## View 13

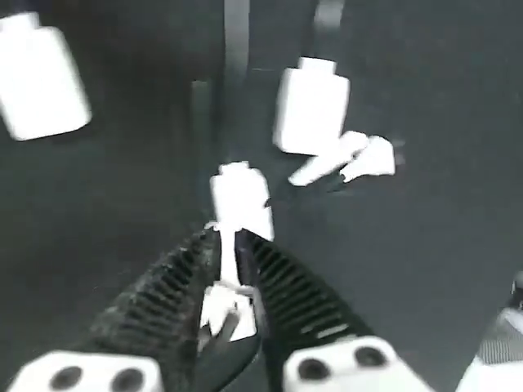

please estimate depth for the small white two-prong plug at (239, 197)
25.7 cm

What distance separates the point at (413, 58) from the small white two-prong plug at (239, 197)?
15.5 cm

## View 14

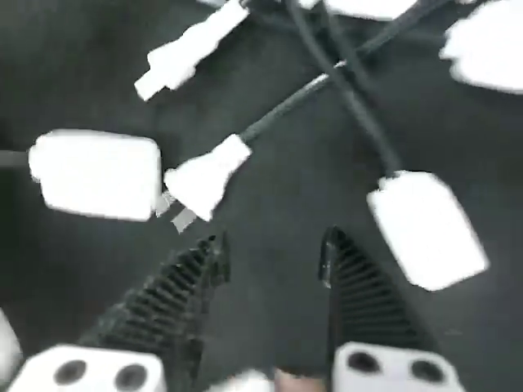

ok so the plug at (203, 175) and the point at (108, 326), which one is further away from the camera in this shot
the plug at (203, 175)

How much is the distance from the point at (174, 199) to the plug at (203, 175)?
2.2 cm

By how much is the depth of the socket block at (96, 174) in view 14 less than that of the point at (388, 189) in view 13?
12.3 cm

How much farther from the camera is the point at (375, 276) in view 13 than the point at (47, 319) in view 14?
9.4 cm

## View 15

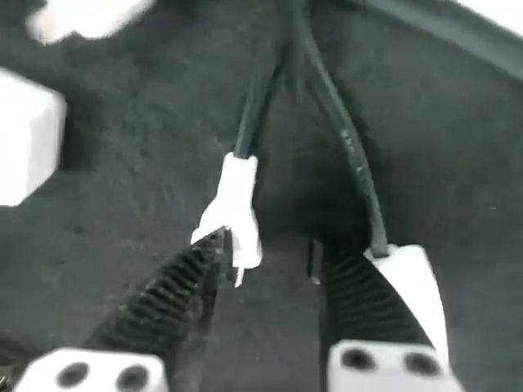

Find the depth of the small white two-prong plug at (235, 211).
12.5 cm

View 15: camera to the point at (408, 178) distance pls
11.8 cm

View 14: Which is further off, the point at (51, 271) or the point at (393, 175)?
the point at (51, 271)

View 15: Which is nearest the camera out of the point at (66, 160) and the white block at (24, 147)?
the white block at (24, 147)

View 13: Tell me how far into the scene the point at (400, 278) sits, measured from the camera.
33.1 cm

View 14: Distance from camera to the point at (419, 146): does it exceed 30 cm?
no

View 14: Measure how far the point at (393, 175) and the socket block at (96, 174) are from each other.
13.7 cm

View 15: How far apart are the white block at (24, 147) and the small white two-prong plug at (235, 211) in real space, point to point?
6.3 cm

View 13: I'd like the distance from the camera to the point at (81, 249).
24.3 cm

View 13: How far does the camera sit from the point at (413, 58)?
25.9 cm

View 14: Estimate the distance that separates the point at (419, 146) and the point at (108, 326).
14.6 cm

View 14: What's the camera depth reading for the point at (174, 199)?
18.8 cm

